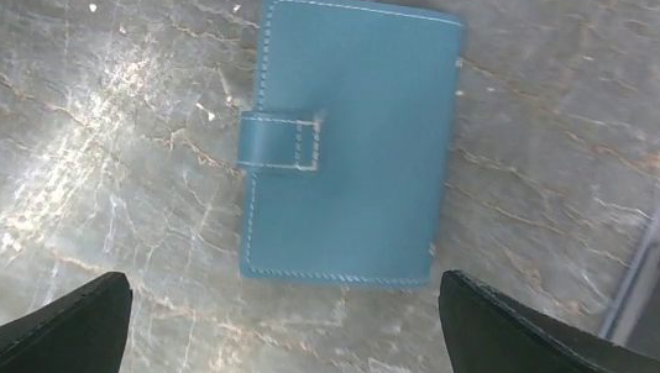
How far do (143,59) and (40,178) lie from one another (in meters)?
0.07

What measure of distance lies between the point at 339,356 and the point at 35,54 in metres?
0.18

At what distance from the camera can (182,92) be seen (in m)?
0.21

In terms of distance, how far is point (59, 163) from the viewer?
21.1 centimetres

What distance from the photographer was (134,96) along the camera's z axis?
21.0 cm

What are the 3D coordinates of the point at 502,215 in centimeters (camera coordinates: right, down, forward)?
(7.3, 1.3, 23.3)

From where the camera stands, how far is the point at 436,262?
0.764 feet

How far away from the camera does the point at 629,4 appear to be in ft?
0.74

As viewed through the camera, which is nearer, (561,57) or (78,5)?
(78,5)

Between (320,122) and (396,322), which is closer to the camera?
(320,122)

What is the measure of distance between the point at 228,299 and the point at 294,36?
112mm

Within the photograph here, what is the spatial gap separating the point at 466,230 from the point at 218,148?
110 millimetres

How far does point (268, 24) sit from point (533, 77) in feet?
0.36

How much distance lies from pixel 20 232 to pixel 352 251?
0.455ft

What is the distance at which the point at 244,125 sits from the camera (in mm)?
194

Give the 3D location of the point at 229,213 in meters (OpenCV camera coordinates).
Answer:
(-0.042, 0.011, 0.221)

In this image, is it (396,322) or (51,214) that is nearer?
(51,214)

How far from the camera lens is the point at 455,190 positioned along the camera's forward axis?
22.9 centimetres

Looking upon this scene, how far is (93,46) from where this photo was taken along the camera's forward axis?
0.676ft

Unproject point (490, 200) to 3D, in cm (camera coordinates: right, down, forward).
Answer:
(6.7, 0.6, 23.1)

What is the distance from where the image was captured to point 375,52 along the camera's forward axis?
19.5cm
